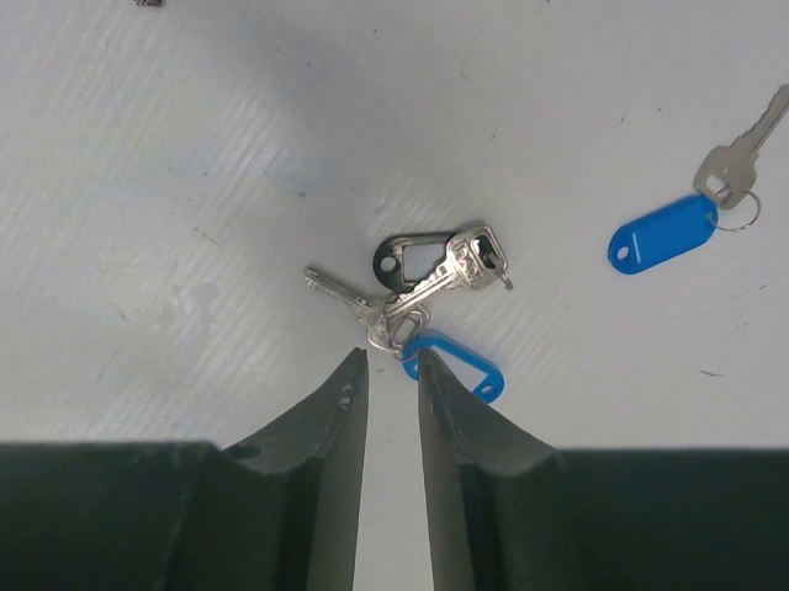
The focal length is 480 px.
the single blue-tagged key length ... 4.9 cm
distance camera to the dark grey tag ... 18.3 cm
